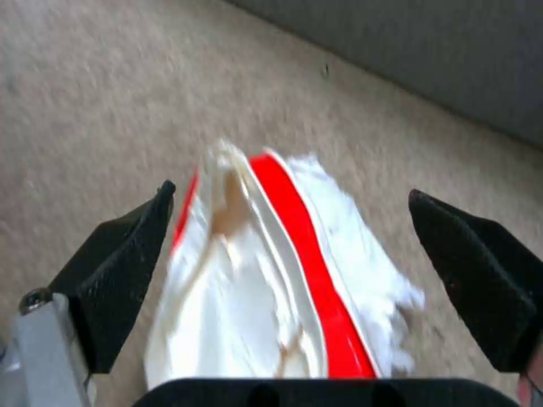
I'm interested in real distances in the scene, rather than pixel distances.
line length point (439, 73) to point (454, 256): 30.8 centimeters
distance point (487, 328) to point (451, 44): 31.7 centimeters
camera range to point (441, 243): 10.2 centimeters
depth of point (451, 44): 31.2 centimeters
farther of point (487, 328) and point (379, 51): point (379, 51)
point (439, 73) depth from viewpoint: 33.4 centimeters
